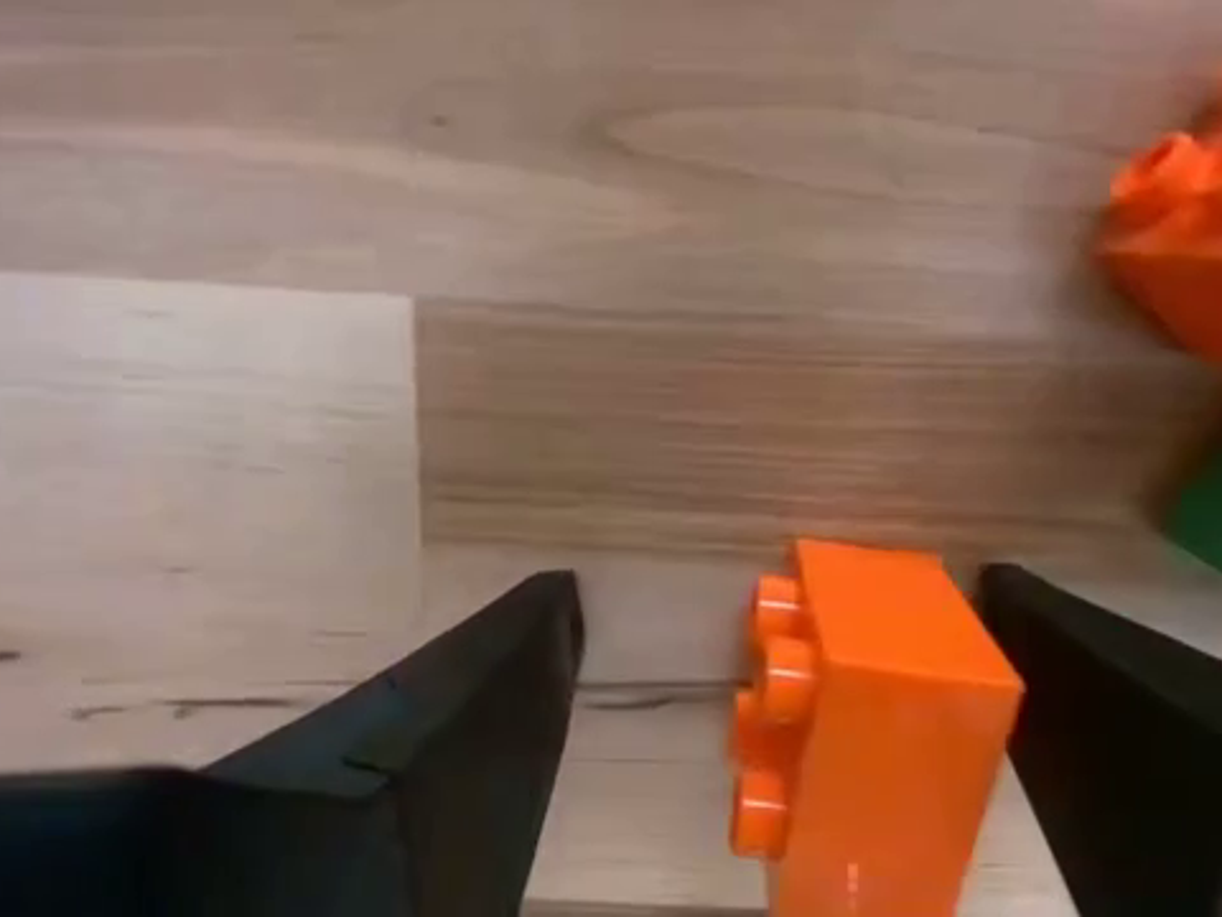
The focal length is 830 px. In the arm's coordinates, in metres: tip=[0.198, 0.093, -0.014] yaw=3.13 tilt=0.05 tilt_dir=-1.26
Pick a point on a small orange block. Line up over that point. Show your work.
Small orange block: pixel (871, 727)
Going straight down, the gripper lands at: (787, 603)
Error right in the picture ≈ 0.005 m
Error up in the picture ≈ 0.004 m
Picture right, in the arm's axes = (cos(yaw), sin(yaw)) = (cos(3.13), sin(3.13)) = (-1.000, 0.012)
Picture up, in the arm's axes = (-sin(yaw), cos(yaw)) = (-0.012, -1.000)
Move = error right × picture right + error up × picture up = 0.005 × (-1.000, 0.012) + 0.004 × (-0.012, -1.000) = (-0.005, -0.004) m
Goal = tip + move = (0.198, 0.093) + (-0.005, -0.004) = (0.193, 0.089) m
Length of the move = √((-0.005)² + (-0.004)²) = 0.006 m
Lined up already (within 0.02 m)? 0.006 < 0.02, so yes
